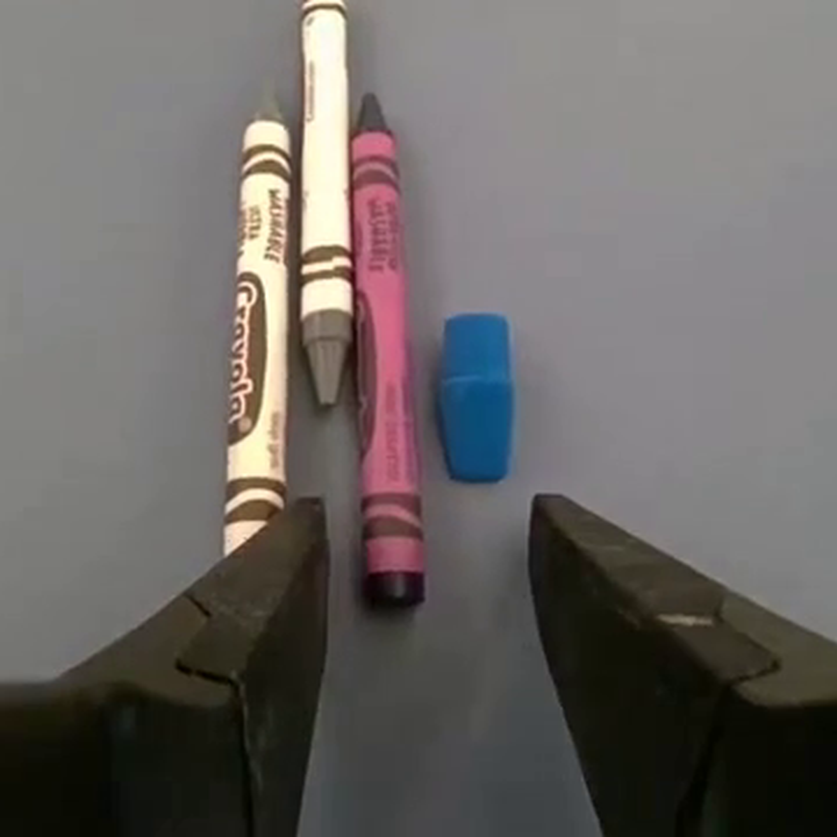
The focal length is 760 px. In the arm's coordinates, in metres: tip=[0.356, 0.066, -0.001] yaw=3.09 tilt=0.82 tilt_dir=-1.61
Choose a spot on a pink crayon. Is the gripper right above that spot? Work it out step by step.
Pink crayon: at (380, 347)
Spot straight below the gripper: (427, 543)
Offset right in the image ≈ -0.006 m
Offset up in the image ≈ 0.028 m
Image right, in the arm's axes = (cos(yaw), sin(yaw)) = (cos(3.09), sin(3.09)) = (-0.999, 0.052)
Image up, in the arm's axes = (-sin(yaw), cos(yaw)) = (-0.052, -0.999)
Move = offset right * image right + offset up * image up = -0.006 * (-0.999, 0.052) + 0.028 * (-0.052, -0.999) = (0.005, -0.028) m
Target = tip + move = (0.356, 0.066) + (0.005, -0.028) = (0.361, 0.038) m
Length of the move = sqrt(0.005^2 + (-0.028)^2) = 0.028 m
Lined up (within 0.02 m)? 0.028 >= 0.02, so no
